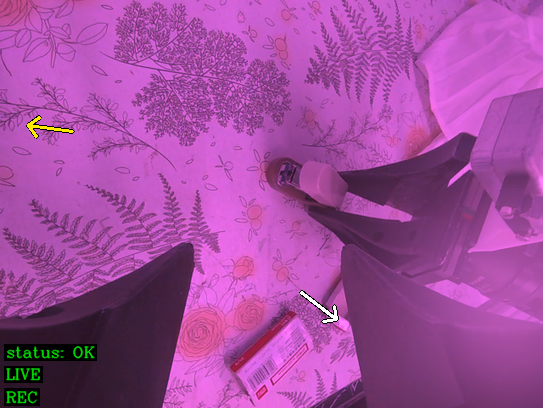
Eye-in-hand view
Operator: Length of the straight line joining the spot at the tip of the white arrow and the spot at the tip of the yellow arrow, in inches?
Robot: 10.8 inches
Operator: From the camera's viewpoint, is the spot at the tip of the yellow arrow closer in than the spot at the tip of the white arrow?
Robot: yes
